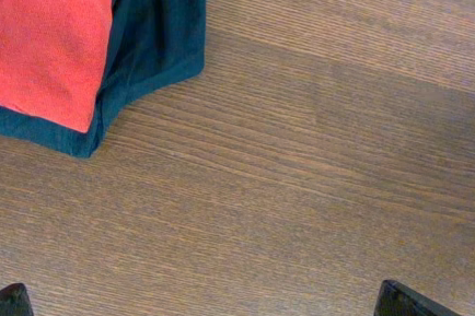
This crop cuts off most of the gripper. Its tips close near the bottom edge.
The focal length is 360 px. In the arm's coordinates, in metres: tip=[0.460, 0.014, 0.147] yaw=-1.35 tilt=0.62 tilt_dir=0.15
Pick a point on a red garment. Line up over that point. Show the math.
Red garment: at (4, 36)
Going straight down, the gripper lands at: (193, 258)
Offset right in the image ≈ -0.089 m
Offset up in the image ≈ 0.105 m
Image right, in the arm's axes = (cos(yaw), sin(yaw)) = (cos(-1.35), sin(-1.35)) = (0.219, -0.976)
Image up, in the arm's axes = (-sin(yaw), cos(yaw)) = (0.976, 0.219)
Move = offset right × image right + offset up × image up = -0.089 × (0.219, -0.976) + 0.105 × (0.976, 0.219) = (0.083, 0.110) m
Target = tip + move = (0.460, 0.014) + (0.083, 0.110) = (0.543, 0.124) m
Distance to move = √(0.083² + 0.110²) = 0.138 m
Lined up to begin with (within 0.02 m)? 0.138 ≥ 0.02, so no
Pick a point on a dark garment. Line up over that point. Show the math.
Dark garment: at (158, 27)
Going straight down, the gripper lands at: (193, 258)
Offset right in the image ≈ -0.028 m
Offset up in the image ≈ 0.161 m
Image right, in the arm's axes = (cos(yaw), sin(yaw)) = (cos(-1.35), sin(-1.35)) = (0.219, -0.976)
Image up, in the arm's axes = (-sin(yaw), cos(yaw)) = (0.976, 0.219)
Move = offset right × image right + offset up × image up = -0.028 × (0.219, -0.976) + 0.161 × (0.976, 0.219) = (0.151, 0.063) m
Target = tip + move = (0.460, 0.014) + (0.151, 0.063) = (0.611, 0.077) m
Distance to move = √(0.151² + 0.063²) = 0.164 m
Lined up to begin with (within 0.02 m)? 0.164 ≥ 0.02, so no
